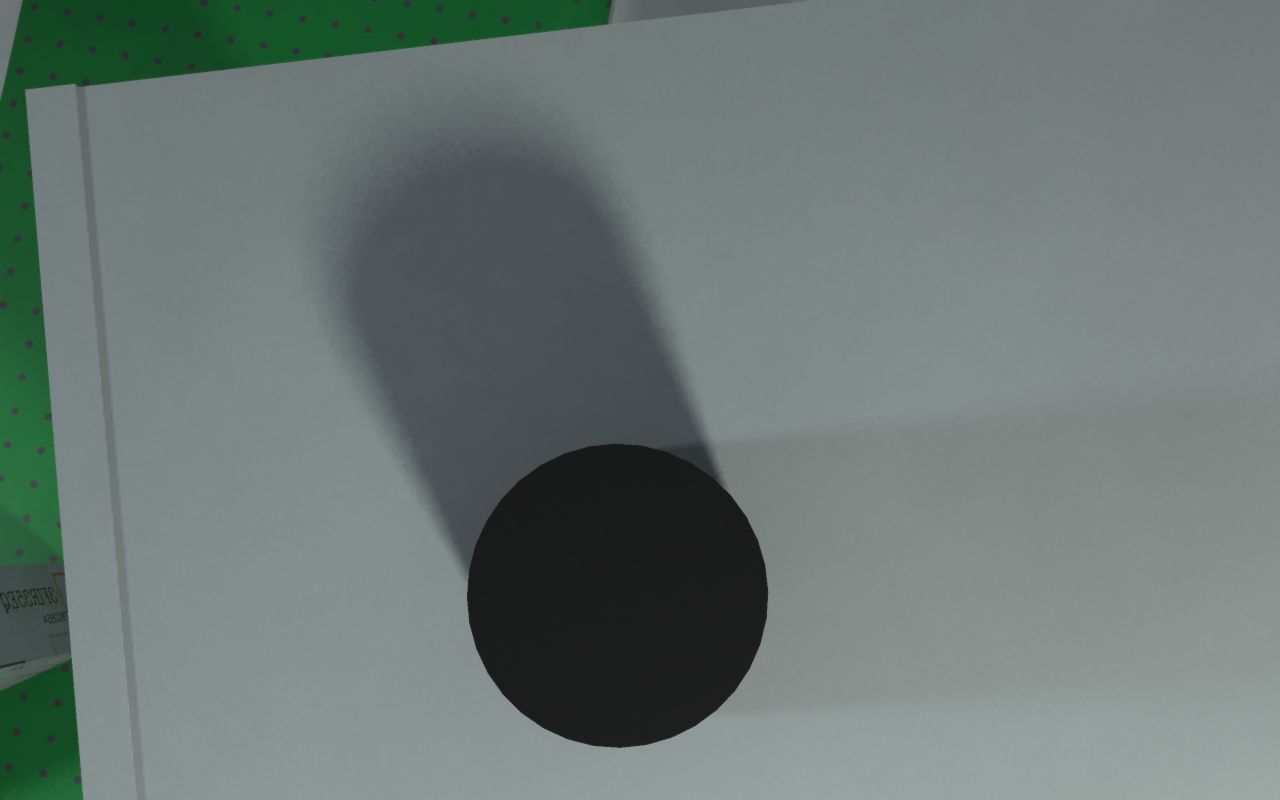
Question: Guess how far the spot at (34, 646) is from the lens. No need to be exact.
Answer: 493 mm

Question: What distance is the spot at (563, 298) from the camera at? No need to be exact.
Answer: 239 mm

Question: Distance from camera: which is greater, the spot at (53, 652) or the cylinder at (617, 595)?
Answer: the spot at (53, 652)

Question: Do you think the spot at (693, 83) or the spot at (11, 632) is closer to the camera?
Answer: the spot at (693, 83)

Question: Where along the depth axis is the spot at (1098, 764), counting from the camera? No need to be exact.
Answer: 231 mm

